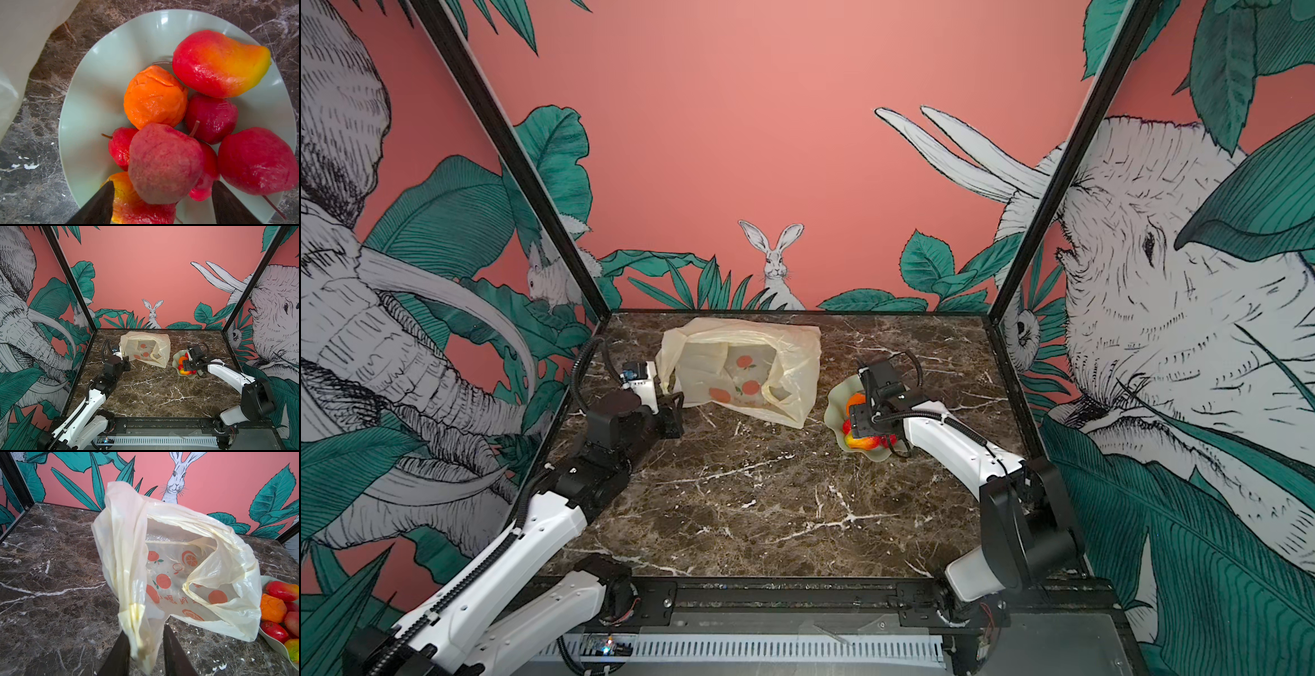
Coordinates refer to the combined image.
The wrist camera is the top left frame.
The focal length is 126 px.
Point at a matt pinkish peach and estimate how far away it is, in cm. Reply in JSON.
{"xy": [163, 163], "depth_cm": 8.6}
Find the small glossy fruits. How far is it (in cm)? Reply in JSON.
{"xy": [153, 97], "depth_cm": 11.9}
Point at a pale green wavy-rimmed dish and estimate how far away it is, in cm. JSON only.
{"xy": [93, 97], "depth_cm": 13.5}
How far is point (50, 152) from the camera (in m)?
0.183
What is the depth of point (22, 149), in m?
0.183
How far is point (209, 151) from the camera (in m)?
0.137
